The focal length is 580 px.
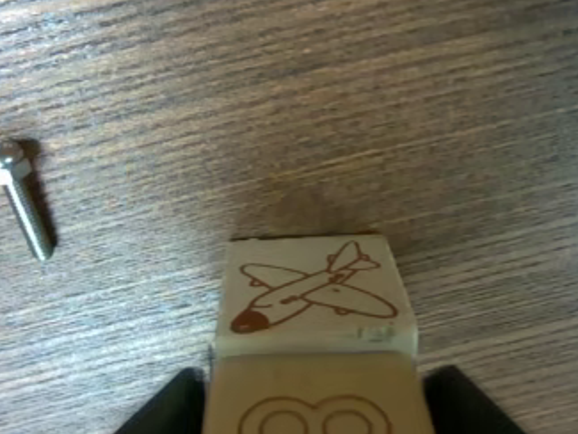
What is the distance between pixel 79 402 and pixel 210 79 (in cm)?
7.8

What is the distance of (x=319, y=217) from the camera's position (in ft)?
0.363

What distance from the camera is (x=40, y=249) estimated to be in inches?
4.28

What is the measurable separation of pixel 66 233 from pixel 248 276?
0.038 metres

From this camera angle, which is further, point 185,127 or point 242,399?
point 185,127

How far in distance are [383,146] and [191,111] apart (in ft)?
0.114

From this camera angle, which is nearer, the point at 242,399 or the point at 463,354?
the point at 242,399

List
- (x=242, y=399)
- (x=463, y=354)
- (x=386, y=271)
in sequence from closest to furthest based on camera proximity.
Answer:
(x=242, y=399) < (x=386, y=271) < (x=463, y=354)

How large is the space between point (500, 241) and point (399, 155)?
0.095 feet

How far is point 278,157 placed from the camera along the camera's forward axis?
10.5 centimetres

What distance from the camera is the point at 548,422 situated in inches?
5.44

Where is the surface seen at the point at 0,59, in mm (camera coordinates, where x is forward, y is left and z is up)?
(96, 47, 26)

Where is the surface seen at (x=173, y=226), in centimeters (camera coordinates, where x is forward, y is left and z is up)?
(11.1, 2.2, -0.2)

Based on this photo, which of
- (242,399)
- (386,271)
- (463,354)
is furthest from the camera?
(463,354)

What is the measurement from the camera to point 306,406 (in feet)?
0.249

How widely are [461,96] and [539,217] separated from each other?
1.23 inches

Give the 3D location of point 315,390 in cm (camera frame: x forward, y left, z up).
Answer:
(7.8, -0.4, -2.3)

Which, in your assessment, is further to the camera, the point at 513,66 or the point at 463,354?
the point at 463,354

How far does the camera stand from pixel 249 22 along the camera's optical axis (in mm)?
94

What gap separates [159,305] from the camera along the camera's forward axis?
0.119 meters

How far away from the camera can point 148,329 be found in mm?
122

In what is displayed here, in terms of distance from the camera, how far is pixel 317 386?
0.078 meters

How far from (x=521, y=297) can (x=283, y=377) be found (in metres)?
0.065
